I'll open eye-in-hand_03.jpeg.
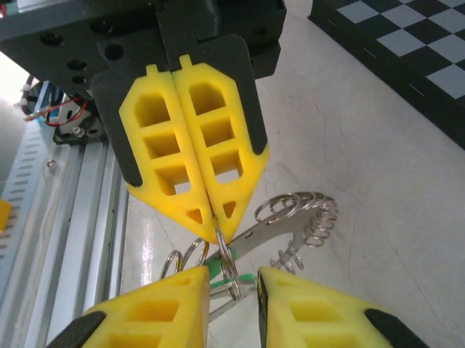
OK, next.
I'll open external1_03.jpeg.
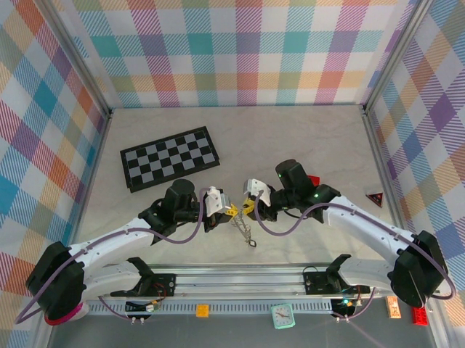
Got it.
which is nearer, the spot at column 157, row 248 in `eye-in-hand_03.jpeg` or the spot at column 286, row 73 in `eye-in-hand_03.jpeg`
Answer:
The spot at column 157, row 248 in `eye-in-hand_03.jpeg`.
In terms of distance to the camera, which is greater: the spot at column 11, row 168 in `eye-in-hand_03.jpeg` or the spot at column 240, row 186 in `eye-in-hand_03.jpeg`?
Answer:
The spot at column 11, row 168 in `eye-in-hand_03.jpeg`.
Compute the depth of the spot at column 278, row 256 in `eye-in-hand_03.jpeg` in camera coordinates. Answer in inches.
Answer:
10.4 inches.
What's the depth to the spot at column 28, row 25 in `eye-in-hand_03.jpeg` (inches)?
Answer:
3.5 inches.
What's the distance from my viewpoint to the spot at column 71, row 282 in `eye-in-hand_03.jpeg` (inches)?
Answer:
10.5 inches.
